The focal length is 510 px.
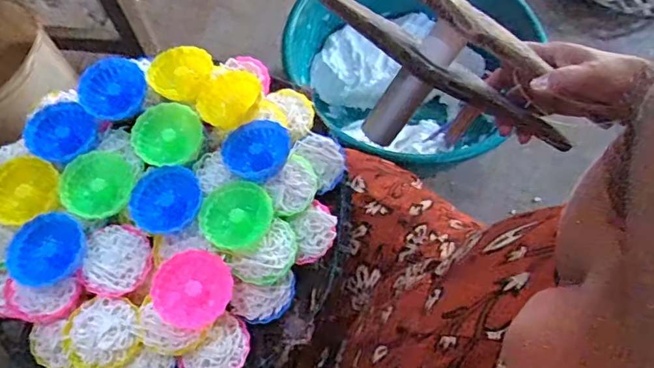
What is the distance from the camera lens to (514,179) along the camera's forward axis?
2.948 ft

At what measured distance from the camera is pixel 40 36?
0.781 meters

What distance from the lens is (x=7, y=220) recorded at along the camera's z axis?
0.429 metres

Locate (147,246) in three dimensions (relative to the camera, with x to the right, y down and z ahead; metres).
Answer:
(-0.155, 0.054, 0.437)

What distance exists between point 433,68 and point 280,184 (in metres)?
0.164

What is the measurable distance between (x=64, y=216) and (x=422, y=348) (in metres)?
0.308

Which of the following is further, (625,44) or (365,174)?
(625,44)

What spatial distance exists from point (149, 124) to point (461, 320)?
1.040ft

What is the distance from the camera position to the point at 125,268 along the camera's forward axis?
430 millimetres

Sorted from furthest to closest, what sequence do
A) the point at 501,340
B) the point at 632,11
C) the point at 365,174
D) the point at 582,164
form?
the point at 632,11 > the point at 582,164 > the point at 365,174 > the point at 501,340

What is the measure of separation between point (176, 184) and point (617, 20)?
0.995m

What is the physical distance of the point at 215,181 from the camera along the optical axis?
0.454 metres

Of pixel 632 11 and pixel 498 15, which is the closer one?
pixel 498 15

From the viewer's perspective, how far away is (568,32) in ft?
3.414

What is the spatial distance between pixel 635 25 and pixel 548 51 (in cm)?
77.3

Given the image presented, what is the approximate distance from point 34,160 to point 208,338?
0.219 meters

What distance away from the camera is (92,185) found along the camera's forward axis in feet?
1.468

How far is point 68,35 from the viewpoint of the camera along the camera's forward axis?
34.72 inches

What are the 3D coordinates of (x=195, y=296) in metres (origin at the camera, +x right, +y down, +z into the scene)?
(-0.105, 0.090, 0.404)

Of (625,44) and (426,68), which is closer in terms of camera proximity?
(426,68)

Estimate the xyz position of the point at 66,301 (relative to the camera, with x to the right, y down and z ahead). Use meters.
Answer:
(-0.217, 0.098, 0.422)

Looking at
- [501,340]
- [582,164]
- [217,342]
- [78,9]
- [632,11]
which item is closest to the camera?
[501,340]

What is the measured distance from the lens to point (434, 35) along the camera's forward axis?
0.426m
